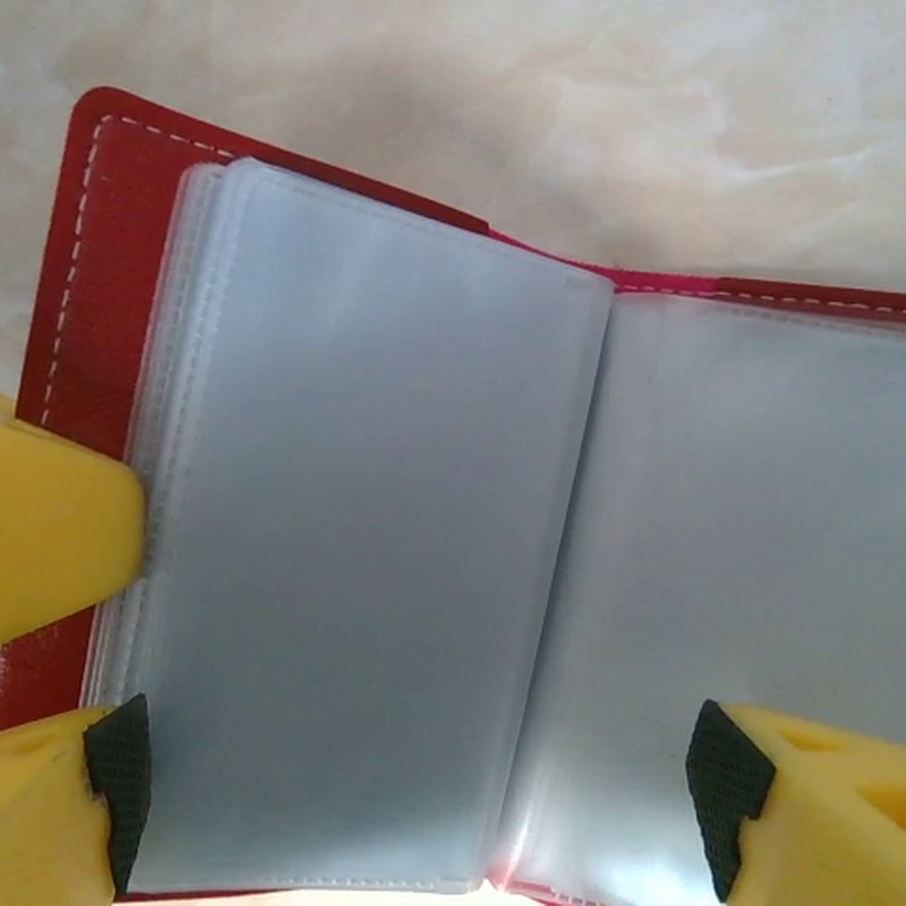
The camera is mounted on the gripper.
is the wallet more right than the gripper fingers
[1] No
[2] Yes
[2]

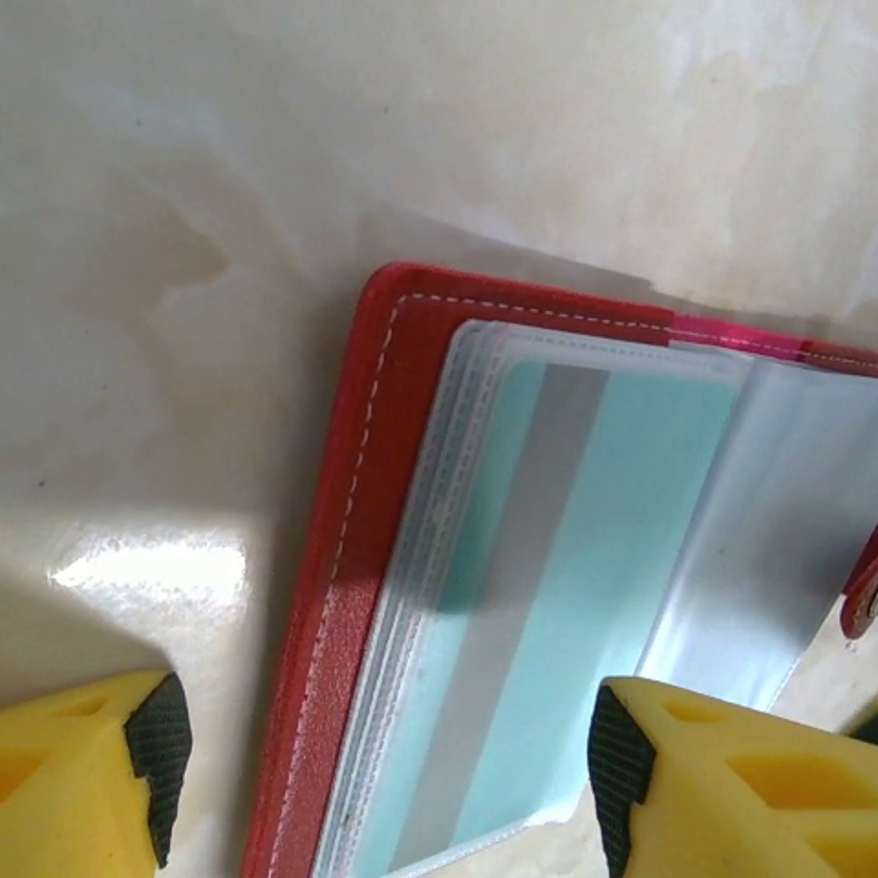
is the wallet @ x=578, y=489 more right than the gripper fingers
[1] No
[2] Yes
[2]

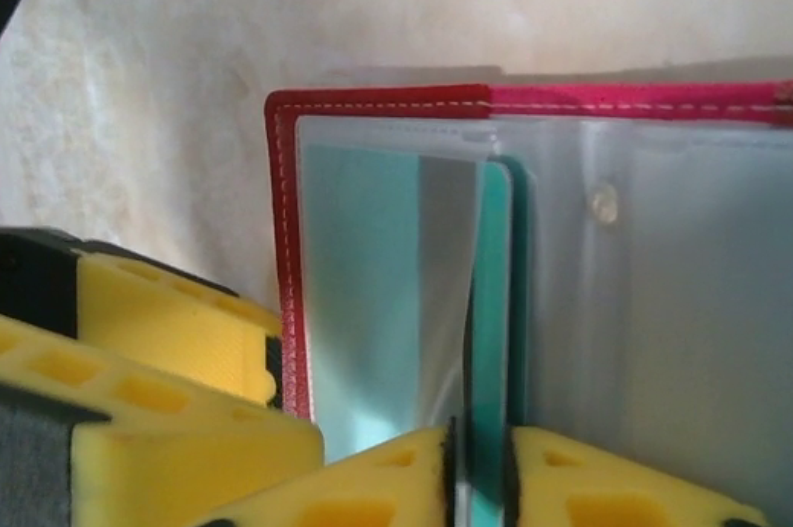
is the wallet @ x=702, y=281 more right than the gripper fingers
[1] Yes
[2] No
[1]

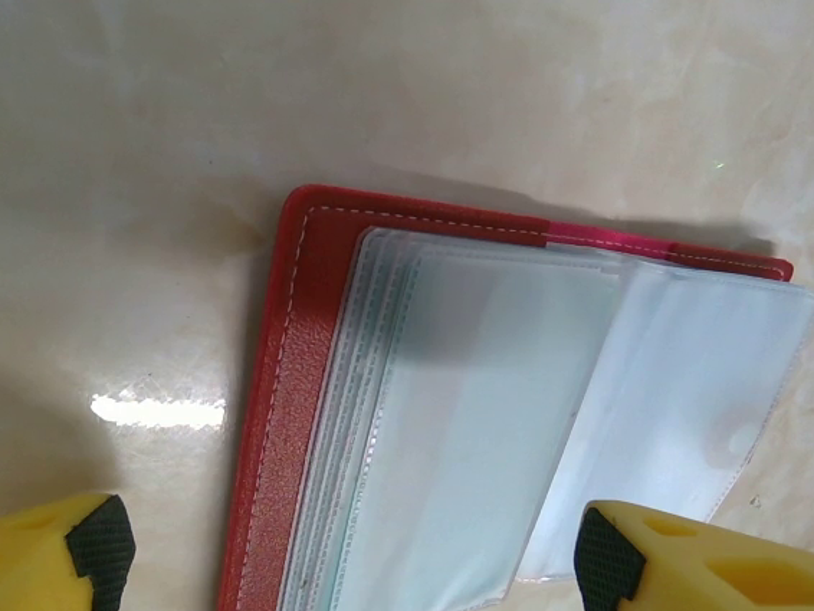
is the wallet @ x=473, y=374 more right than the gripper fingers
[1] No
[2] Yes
[2]

